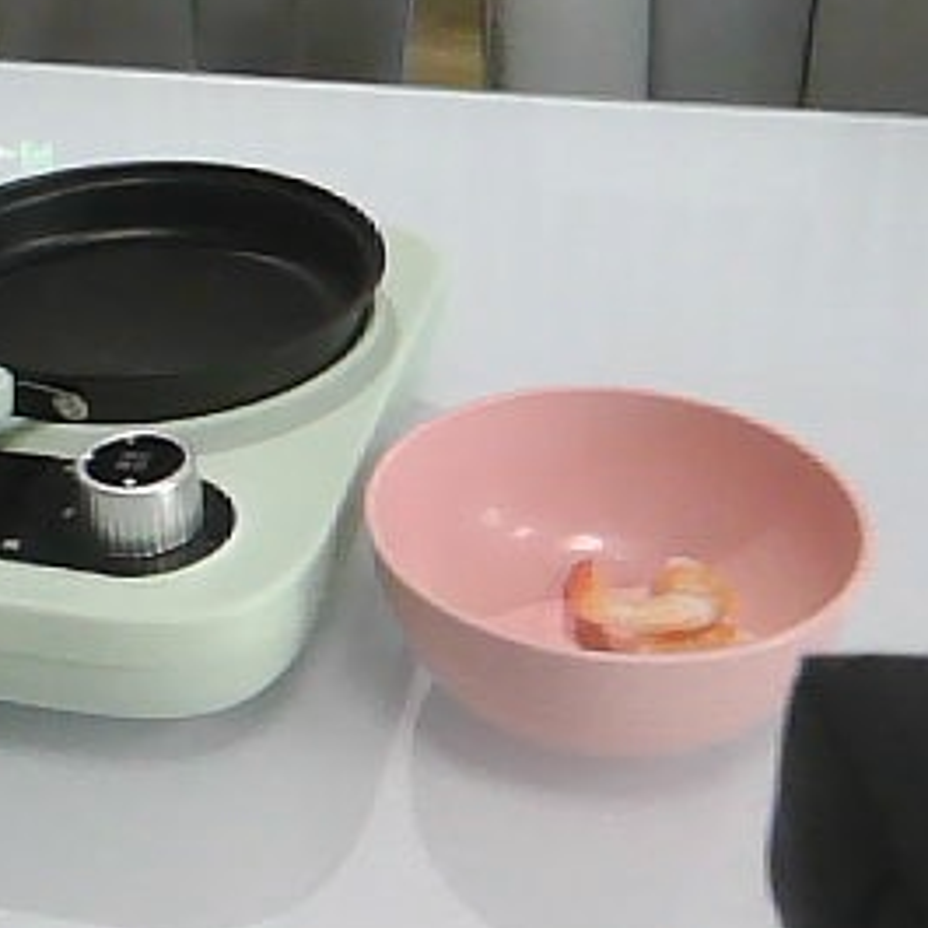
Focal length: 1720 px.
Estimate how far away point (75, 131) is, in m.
0.894
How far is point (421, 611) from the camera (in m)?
0.427
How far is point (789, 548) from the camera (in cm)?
48.3
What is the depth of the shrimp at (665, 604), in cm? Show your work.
True size ≈ 4.5 cm
Opposite edges: (569, 609), (733, 602)
Size in the image = √((733 − 569)² + (609 − 602)²) = 164 px
Distance = focal length × true size ÷ size in the image = 1720 × 4.5 ÷ 164 = 47.2 cm
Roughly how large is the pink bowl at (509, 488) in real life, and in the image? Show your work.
True size ≈ 12.2 cm
Opposite edges: (383, 572), (863, 572)
Size in the image = 863 − 383 = 480 px
